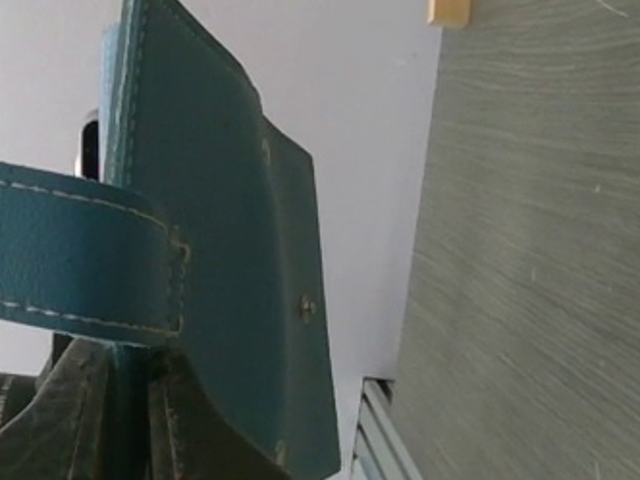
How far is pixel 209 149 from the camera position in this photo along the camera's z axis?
0.507 ft

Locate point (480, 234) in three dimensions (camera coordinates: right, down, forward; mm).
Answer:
(90, -3, 513)

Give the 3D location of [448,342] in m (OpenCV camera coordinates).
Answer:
(0.078, 0.066, 0.559)

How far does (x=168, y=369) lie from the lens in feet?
0.413

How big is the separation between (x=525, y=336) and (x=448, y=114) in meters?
0.206

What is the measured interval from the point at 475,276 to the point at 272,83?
0.261m

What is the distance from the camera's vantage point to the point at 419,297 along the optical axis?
2.053 feet

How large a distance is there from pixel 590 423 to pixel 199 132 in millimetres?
270

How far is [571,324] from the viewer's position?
0.394 m

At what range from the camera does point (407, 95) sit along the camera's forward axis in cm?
70.2

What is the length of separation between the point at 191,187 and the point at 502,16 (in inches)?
15.90

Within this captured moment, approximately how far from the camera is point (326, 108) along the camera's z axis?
2.290ft

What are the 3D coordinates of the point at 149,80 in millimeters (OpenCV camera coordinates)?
(-28, -26, 135)

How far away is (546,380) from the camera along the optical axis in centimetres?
41.2

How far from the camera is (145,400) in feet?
0.361

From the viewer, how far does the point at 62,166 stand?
2.211 feet
